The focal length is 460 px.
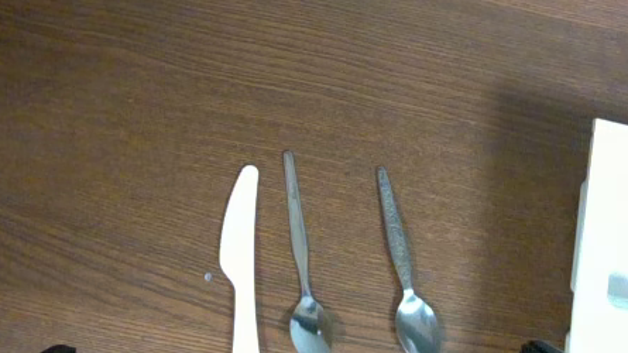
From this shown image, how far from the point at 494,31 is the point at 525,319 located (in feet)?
0.692

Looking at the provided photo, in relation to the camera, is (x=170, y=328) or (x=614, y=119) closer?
(x=170, y=328)

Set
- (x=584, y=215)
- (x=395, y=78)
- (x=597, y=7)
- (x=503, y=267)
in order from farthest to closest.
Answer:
(x=597, y=7) > (x=395, y=78) > (x=503, y=267) > (x=584, y=215)

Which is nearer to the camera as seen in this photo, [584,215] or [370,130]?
[584,215]

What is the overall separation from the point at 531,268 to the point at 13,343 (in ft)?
1.122

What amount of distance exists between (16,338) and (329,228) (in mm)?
212

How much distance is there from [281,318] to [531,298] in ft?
0.551

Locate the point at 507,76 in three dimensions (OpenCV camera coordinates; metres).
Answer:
(0.142, -0.073, 0.346)

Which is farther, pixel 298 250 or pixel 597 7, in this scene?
pixel 597 7

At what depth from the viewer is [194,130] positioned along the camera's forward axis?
1.049 ft

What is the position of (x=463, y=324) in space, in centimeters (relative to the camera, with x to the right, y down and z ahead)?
(9.9, 9.7, 29.8)

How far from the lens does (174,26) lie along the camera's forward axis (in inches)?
13.36

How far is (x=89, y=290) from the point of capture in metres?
0.288

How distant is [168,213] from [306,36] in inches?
6.40

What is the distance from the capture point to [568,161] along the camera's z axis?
1.090 ft

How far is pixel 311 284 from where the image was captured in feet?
0.978

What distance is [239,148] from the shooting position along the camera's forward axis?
0.319 m

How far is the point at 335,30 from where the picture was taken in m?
0.347

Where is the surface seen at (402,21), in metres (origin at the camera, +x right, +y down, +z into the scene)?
(0.066, -0.115, 0.352)

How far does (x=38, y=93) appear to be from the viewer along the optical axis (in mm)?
319

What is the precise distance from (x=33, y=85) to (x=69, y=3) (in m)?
0.068

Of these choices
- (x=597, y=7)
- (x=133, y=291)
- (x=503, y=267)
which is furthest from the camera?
(x=597, y=7)

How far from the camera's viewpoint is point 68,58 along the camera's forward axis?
1.074 ft
